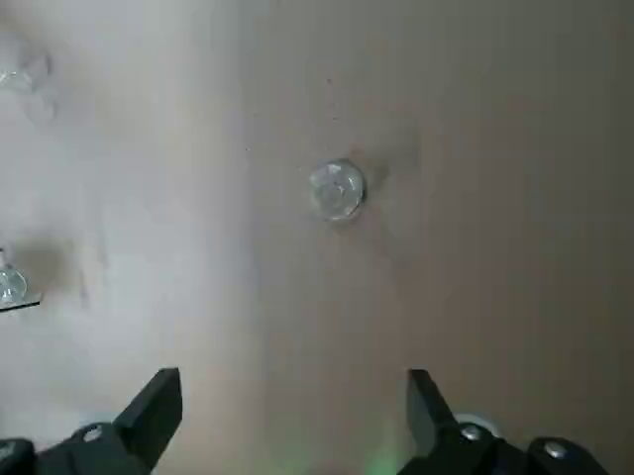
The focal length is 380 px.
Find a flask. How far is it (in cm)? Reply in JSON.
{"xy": [337, 189], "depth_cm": 59.7}
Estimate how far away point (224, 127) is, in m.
0.595
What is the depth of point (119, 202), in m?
0.626
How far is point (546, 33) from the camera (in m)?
0.541
